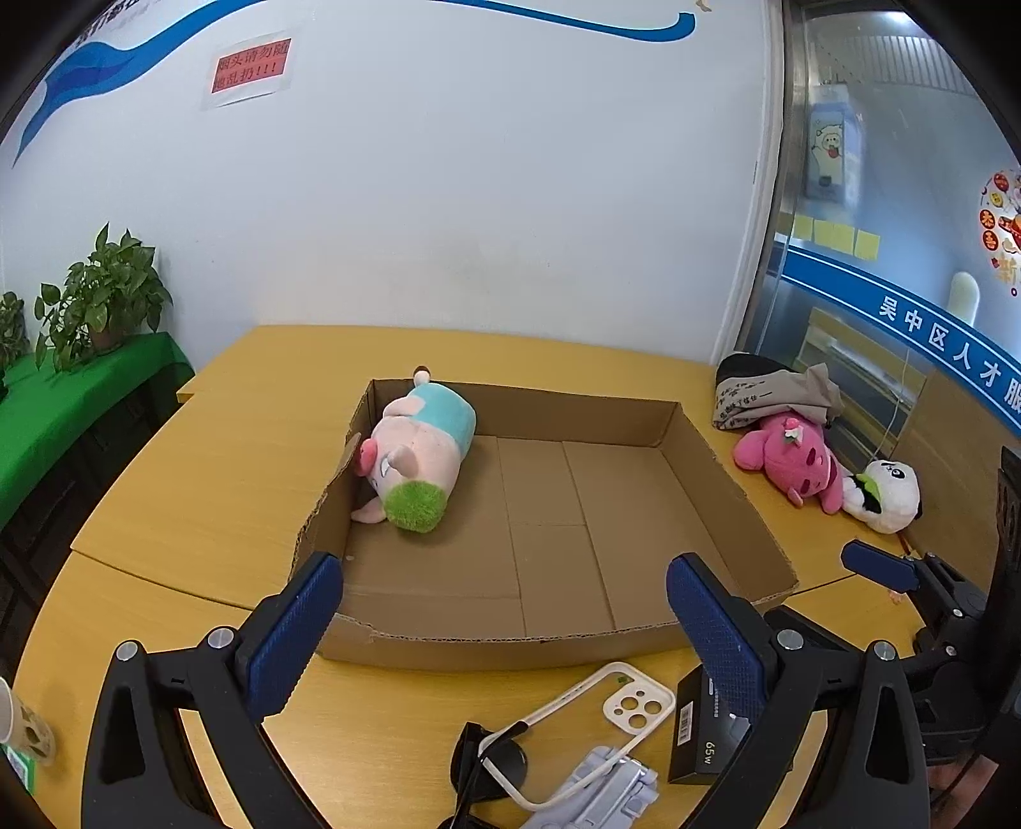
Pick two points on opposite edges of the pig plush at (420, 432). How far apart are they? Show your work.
Actual size: about 14.7 cm
Edges: (386, 520), (440, 383)
Size in the image = sqrt((440 - 386)^2 + (520 - 383)^2) = 147 px
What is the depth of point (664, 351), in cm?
107.7
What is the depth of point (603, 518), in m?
0.454
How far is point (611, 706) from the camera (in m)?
0.258
